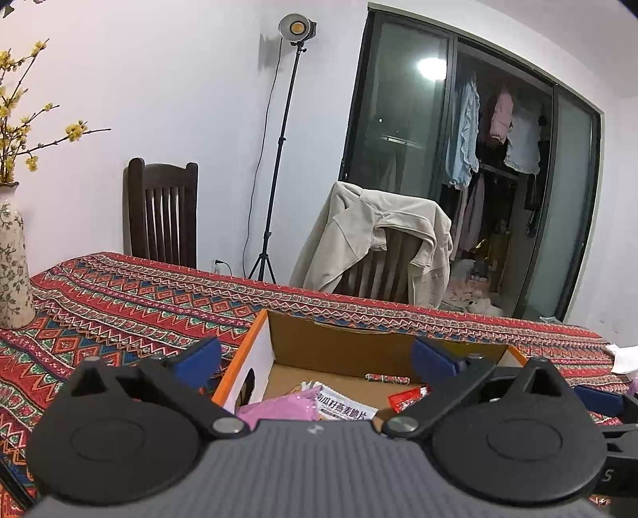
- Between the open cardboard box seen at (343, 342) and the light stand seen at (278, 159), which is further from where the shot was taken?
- The light stand.
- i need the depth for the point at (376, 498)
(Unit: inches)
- 1.5 in.
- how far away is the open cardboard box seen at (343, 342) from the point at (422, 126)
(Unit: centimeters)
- 193.2 cm.
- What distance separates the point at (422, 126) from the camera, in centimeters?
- 180.5 cm.
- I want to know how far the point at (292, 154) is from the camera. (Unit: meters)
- 1.675 m.
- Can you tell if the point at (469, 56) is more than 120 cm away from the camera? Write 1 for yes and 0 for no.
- 1
